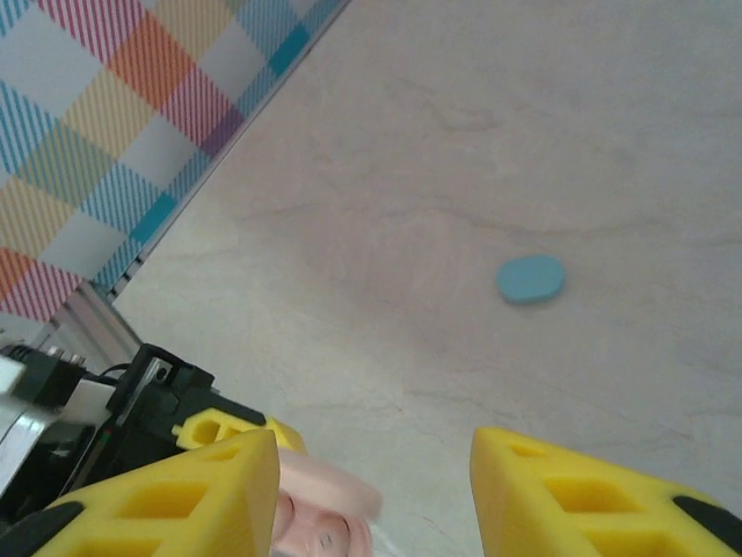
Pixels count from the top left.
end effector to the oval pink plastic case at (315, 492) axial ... 1.4in
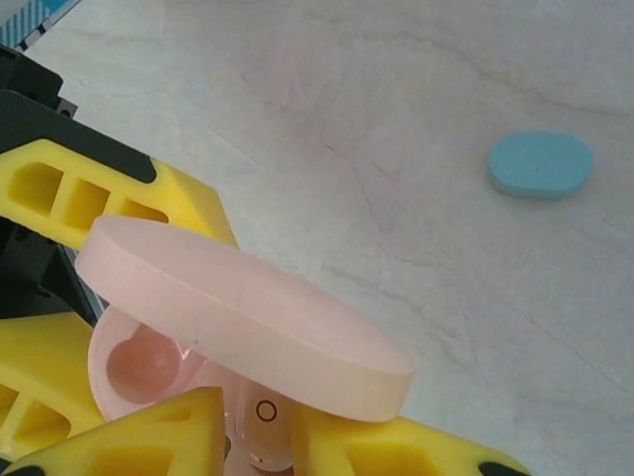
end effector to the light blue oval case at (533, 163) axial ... 9.5in
